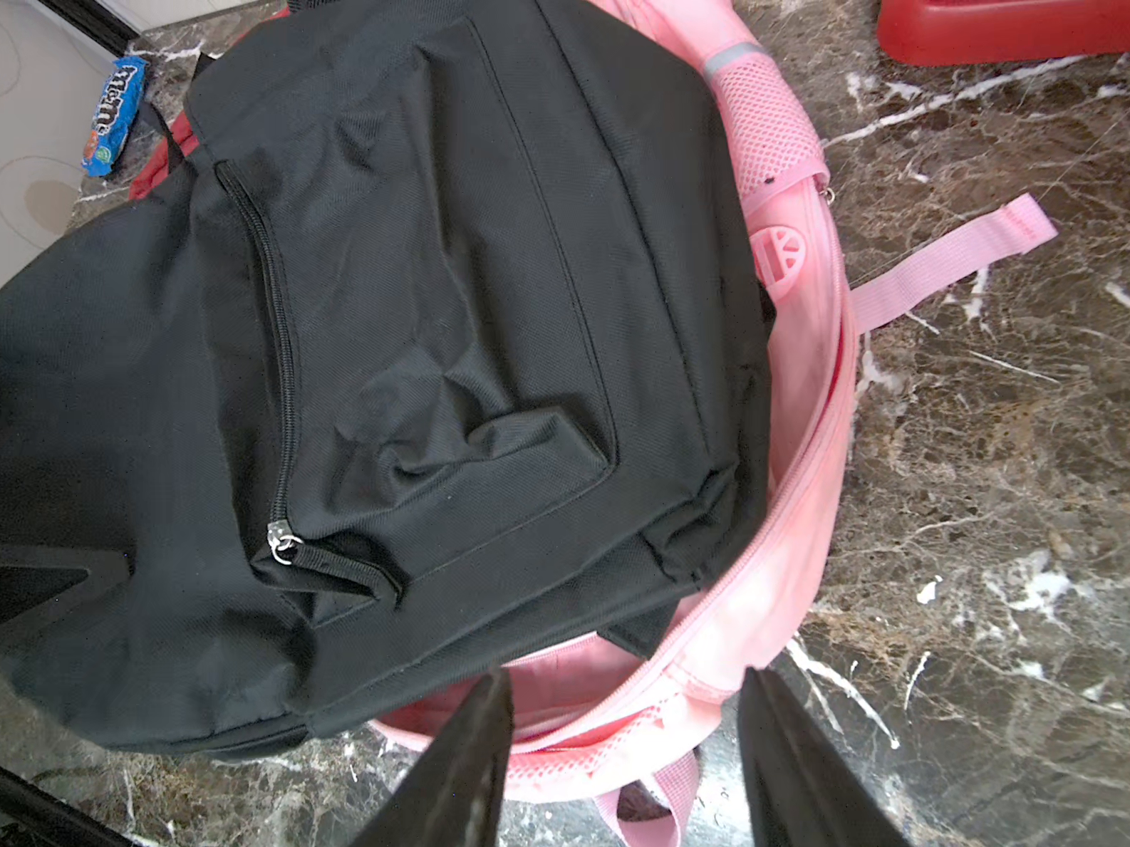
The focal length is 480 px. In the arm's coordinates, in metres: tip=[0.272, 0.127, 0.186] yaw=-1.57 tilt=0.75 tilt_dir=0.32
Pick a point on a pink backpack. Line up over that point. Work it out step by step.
Pink backpack: at (617, 716)
Going straight down, the gripper lands at: (702, 623)
Error right in the picture ≈ -0.037 m
Error up in the picture ≈ -0.037 m
Picture right, in the arm's axes = (cos(yaw), sin(yaw)) = (cos(-1.57), sin(-1.57)) = (0.001, -1.000)
Picture up, in the arm's axes = (-sin(yaw), cos(yaw)) = (1.000, 0.001)
Move = error right × picture right + error up × picture up = -0.037 × (0.001, -1.000) + (-0.037) × (1.000, 0.001) = (-0.037, 0.037) m
Goal = tip + move = (0.272, 0.127) + (-0.037, 0.037) = (0.235, 0.164) m
Distance to move = √((-0.037)² + 0.037²) = 0.052 m
Lined up before moving (within 0.02 m)? 0.052 ≥ 0.02, so no
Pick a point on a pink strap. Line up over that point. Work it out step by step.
Pink strap: at (1011, 229)
Going straight down, the gripper lands at: (702, 623)
Error right in the picture ≈ 0.159 m
Error up in the picture ≈ 0.179 m
Picture right, in the arm's axes = (cos(yaw), sin(yaw)) = (cos(-1.57), sin(-1.57)) = (0.001, -1.000)
Picture up, in the arm's axes = (-sin(yaw), cos(yaw)) = (1.000, 0.001)
Move = error right × picture right + error up × picture up = 0.159 × (0.001, -1.000) + 0.179 × (1.000, 0.001) = (0.179, -0.159) m
Goal = tip + move = (0.272, 0.127) + (0.179, -0.159) = (0.451, -0.032) m
Distance to move = √(0.179² + (-0.159)²) = 0.239 m
Lined up before moving (within 0.02 m)? 0.239 ≥ 0.02, so no
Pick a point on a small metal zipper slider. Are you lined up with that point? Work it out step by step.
Small metal zipper slider: at (284, 541)
Going straight down, the gripper lands at: (702, 623)
Error right in the picture ≈ -0.176 m
Error up in the picture ≈ 0.029 m
Picture right, in the arm's axes = (cos(yaw), sin(yaw)) = (cos(-1.57), sin(-1.57)) = (0.001, -1.000)
Picture up, in the arm's axes = (-sin(yaw), cos(yaw)) = (1.000, 0.001)
Move = error right × picture right + error up × picture up = -0.176 × (0.001, -1.000) + 0.029 × (1.000, 0.001) = (0.029, 0.176) m
Goal = tip + move = (0.272, 0.127) + (0.029, 0.176) = (0.301, 0.303) m
Distance to move = √(0.029² + 0.176²) = 0.178 m
Lined up (within 0.02 m)? 0.178 ≥ 0.02, so no
